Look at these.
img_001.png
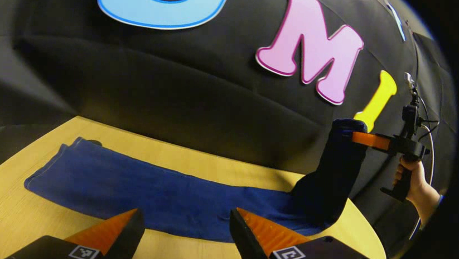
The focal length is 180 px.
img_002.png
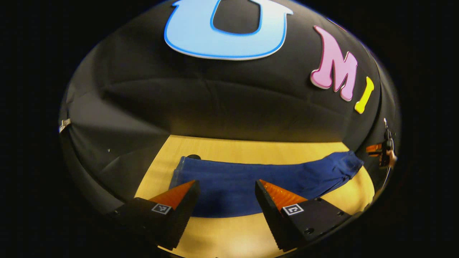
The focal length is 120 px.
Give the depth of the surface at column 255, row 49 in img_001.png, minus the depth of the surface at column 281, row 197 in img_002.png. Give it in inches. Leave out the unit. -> 11.2
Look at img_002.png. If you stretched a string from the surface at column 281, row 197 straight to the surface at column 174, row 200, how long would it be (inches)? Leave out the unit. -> 4.4
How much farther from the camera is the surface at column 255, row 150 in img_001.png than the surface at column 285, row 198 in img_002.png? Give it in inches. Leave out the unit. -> 19.1
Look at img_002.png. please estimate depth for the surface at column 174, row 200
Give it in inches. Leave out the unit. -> 3.4
